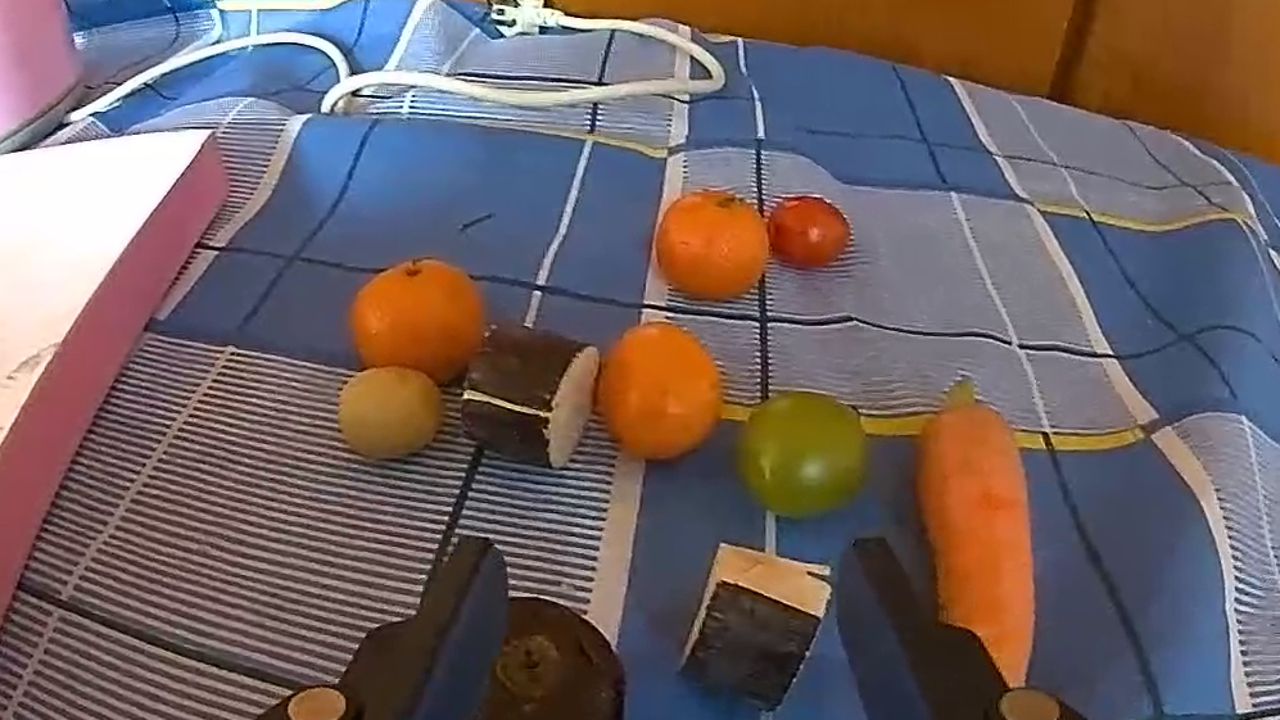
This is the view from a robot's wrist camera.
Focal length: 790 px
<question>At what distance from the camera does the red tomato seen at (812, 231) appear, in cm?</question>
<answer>About 28.4 centimetres.</answer>
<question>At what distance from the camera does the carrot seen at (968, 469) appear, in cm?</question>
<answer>About 18.8 centimetres.</answer>
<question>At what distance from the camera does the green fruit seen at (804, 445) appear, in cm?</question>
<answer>About 19.1 centimetres.</answer>
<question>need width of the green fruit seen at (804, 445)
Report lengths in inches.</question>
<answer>About 1.2 inches.</answer>
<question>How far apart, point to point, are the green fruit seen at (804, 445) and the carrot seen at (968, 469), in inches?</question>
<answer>About 1.7 inches.</answer>
